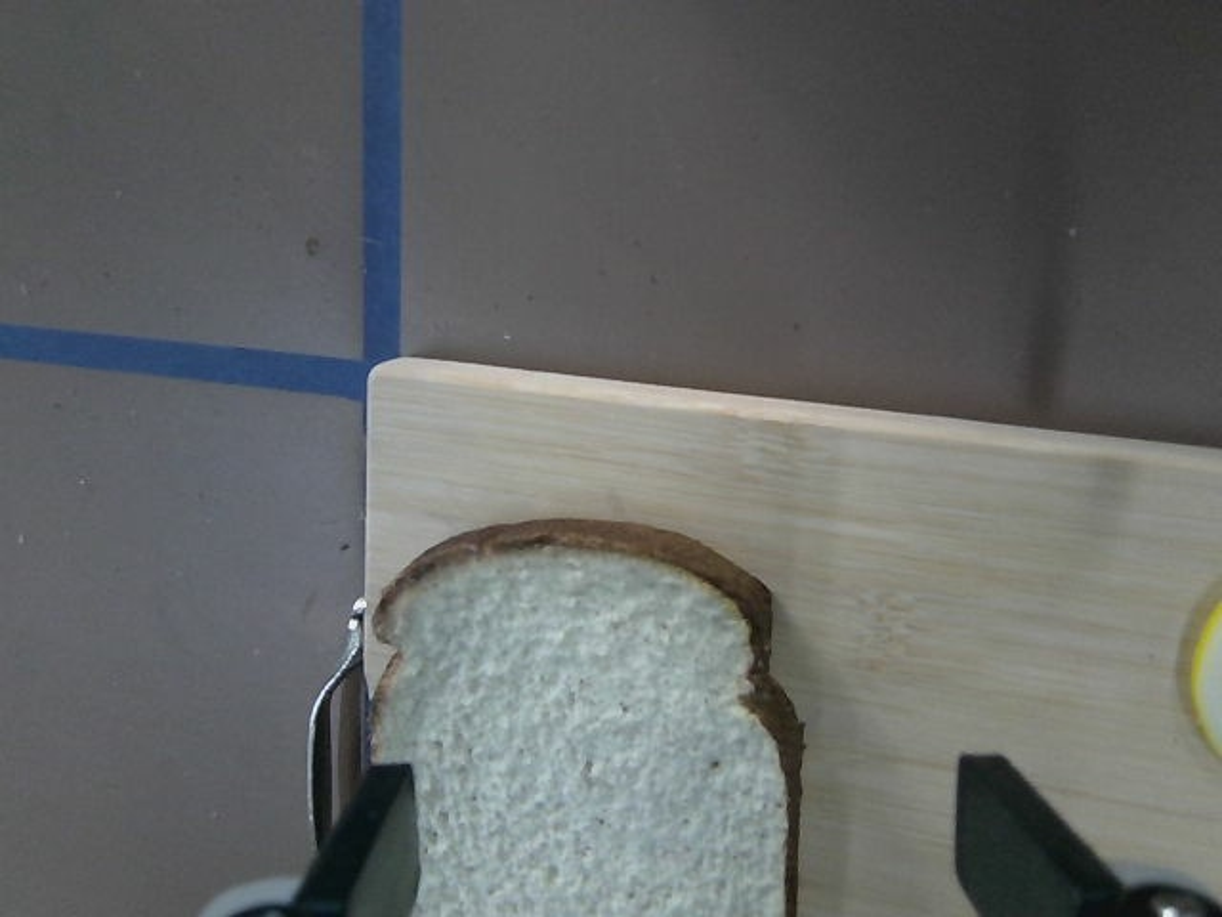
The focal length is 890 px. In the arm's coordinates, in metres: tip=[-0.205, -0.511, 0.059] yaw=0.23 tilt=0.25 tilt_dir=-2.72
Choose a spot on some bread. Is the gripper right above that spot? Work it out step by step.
Bread: pixel (592, 721)
Where the gripper would land: (705, 708)
Error right in the picture ≈ -0.026 m
Error up in the picture ≈ -0.006 m
Picture right, in the arm's axes = (cos(yaw), sin(yaw)) = (cos(0.23), sin(0.23)) = (0.974, 0.228)
Picture up, in the arm's axes = (-sin(yaw), cos(yaw)) = (-0.228, 0.974)
Move = error right * picture right + error up * picture up = -0.026 * (0.974, 0.228) + (-0.006) * (-0.228, 0.974) = (-0.024, -0.012) m
Goal = tip + move = (-0.205, -0.511) + (-0.024, -0.012) = (-0.229, -0.523) m
Distance to move = sqrt((-0.024)^2 + (-0.012)^2) = 0.027 m
Lined up (within 0.02 m)? 0.027 >= 0.02, so no
